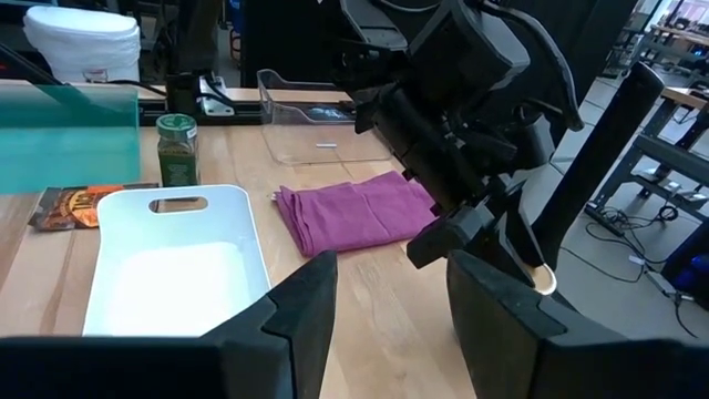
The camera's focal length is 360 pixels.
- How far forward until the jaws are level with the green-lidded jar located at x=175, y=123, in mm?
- 339 mm
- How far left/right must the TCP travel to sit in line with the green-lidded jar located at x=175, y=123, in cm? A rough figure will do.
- 23 cm to the left
